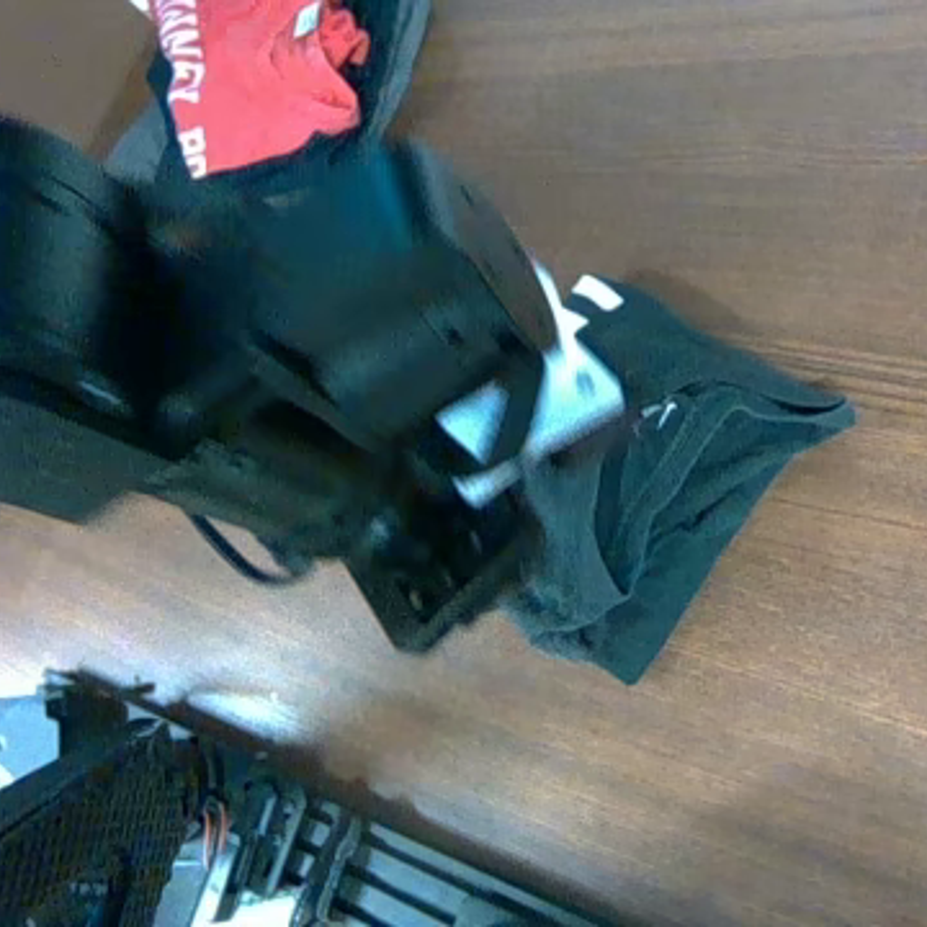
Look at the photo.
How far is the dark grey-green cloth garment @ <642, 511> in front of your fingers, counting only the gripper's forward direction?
373 mm
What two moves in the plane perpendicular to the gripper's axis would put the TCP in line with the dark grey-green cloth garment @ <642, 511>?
Right: 41 mm, down: 165 mm
